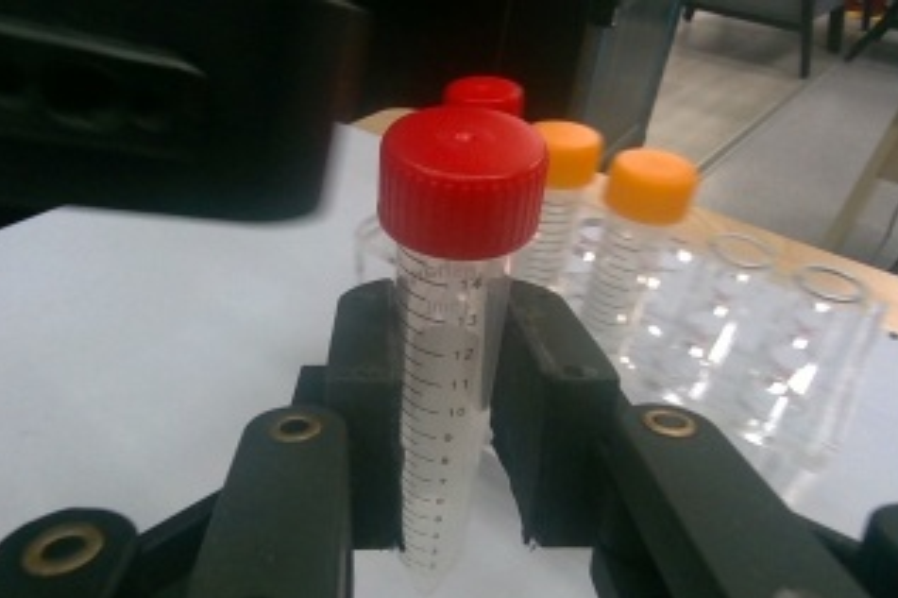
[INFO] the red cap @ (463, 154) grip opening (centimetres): 1.8
